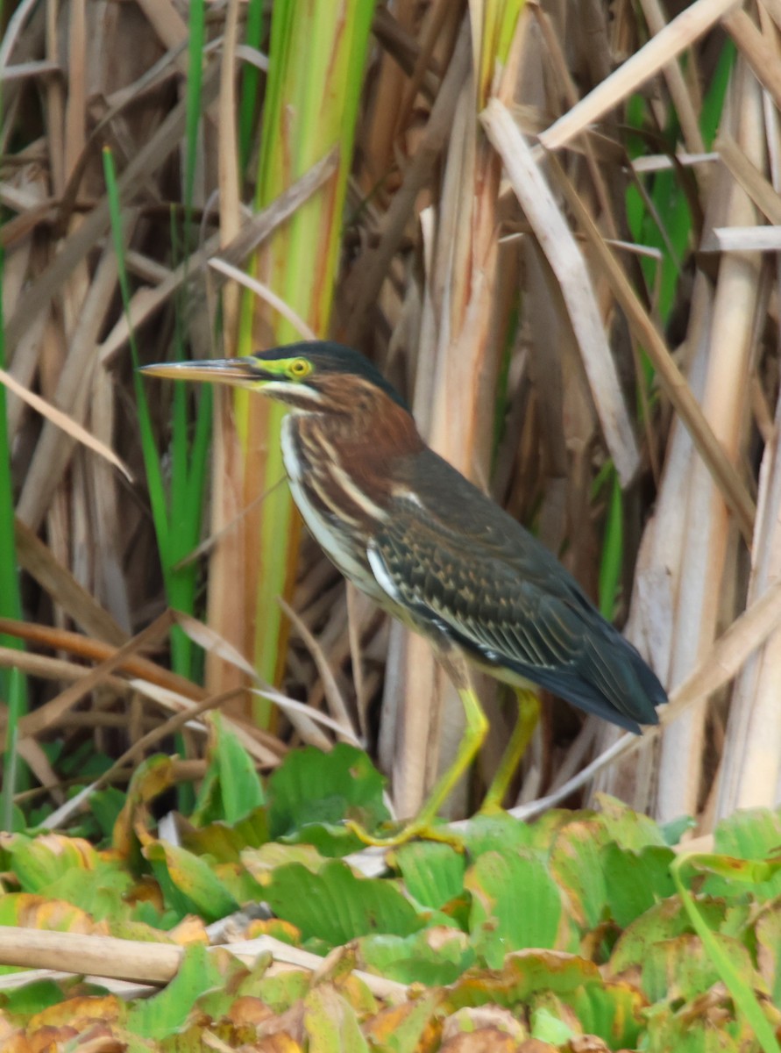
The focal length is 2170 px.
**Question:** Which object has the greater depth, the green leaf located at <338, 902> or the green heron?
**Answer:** The green heron.

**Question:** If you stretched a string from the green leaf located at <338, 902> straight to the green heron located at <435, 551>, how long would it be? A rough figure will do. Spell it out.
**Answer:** Twenty-five centimetres.

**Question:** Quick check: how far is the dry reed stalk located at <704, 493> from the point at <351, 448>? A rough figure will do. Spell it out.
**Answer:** Twenty centimetres.

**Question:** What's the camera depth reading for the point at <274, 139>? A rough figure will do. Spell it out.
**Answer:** One hundred nineteen centimetres.

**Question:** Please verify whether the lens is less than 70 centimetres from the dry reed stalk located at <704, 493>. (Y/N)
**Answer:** N.

